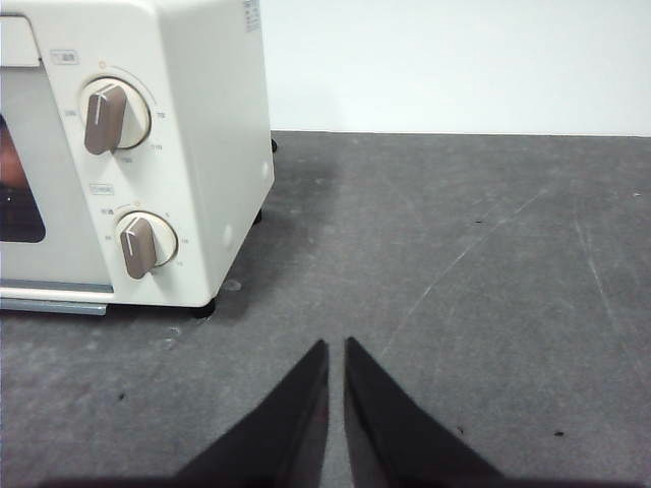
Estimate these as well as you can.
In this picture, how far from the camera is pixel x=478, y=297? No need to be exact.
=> Maybe 14 inches.
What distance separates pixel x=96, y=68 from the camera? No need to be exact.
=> About 9 inches from the camera.
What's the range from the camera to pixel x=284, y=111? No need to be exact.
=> The camera is 27 inches from pixel x=284, y=111.
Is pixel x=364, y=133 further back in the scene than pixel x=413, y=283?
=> yes
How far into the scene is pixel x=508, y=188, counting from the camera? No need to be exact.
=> About 21 inches from the camera.
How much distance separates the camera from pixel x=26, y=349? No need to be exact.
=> It's roughly 12 inches from the lens.
